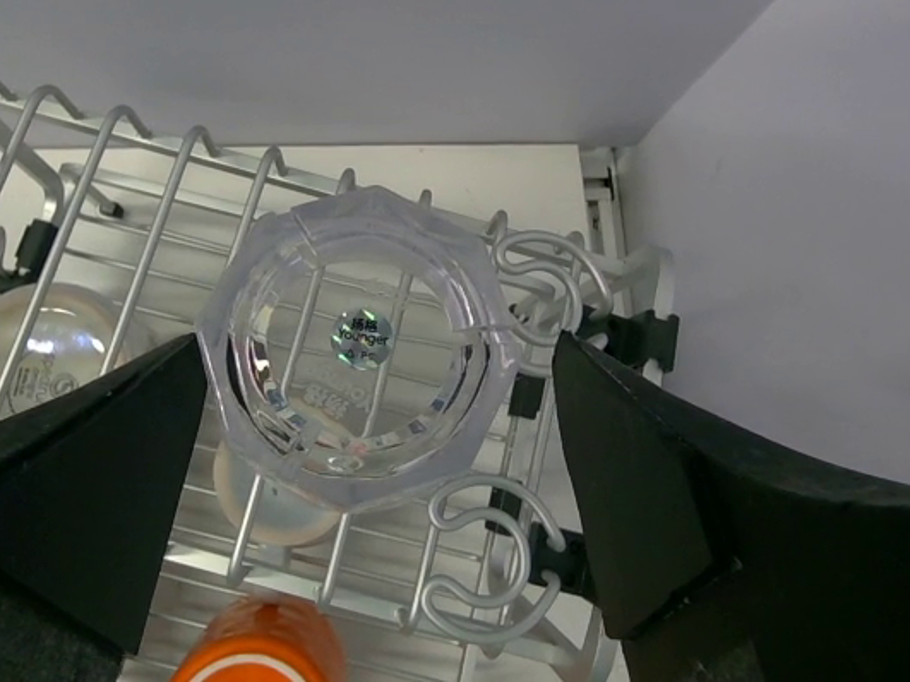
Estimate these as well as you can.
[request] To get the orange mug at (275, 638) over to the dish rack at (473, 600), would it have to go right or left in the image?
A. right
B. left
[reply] A. right
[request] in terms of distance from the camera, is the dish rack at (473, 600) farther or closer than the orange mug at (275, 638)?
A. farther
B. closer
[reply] B. closer
